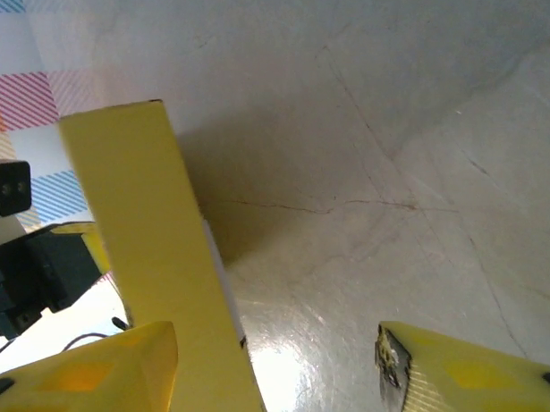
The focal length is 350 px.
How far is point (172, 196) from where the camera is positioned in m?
0.121

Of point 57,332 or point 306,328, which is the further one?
point 57,332

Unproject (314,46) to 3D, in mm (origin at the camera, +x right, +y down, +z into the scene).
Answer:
(13, -53, 117)

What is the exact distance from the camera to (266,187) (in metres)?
0.164

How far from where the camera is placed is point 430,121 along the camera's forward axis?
9.4 cm

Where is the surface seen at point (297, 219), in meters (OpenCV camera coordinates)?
(0.010, 0.006, 0.154)

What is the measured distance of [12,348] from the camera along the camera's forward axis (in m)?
0.675

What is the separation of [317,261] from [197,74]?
11.4cm

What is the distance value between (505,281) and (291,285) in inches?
3.90

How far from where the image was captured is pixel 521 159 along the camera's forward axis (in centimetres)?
8.1

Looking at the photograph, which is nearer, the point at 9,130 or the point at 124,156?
the point at 124,156

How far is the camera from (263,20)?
131mm

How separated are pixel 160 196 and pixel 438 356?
94 mm

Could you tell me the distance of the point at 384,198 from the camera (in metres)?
0.114

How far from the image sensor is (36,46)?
57.1 cm

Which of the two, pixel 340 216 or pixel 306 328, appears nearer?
pixel 340 216

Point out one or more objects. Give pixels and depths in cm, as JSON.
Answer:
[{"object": "paper box", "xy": [157, 241], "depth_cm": 12.1}]

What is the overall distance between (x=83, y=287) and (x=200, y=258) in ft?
0.641
